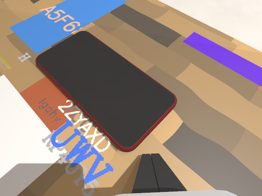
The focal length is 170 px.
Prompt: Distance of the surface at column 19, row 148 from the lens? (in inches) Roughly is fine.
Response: Around 6in.

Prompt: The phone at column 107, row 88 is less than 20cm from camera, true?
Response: yes

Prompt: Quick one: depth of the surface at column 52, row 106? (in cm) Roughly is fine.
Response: Depth: 17cm.

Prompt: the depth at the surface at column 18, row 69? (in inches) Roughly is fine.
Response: Approximately 8in.

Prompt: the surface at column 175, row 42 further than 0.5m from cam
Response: no

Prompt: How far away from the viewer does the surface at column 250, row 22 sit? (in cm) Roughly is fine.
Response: The surface at column 250, row 22 sits about 23cm away.

